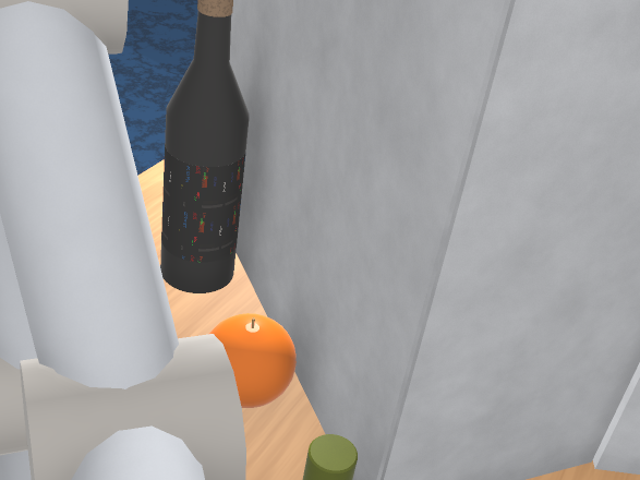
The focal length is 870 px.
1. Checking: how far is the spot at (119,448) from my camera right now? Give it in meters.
0.390 m.
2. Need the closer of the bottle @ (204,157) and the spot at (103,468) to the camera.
The spot at (103,468).
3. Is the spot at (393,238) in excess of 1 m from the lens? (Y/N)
N.
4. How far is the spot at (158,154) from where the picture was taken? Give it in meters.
2.523 m.
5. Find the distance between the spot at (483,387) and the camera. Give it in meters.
0.633 m.
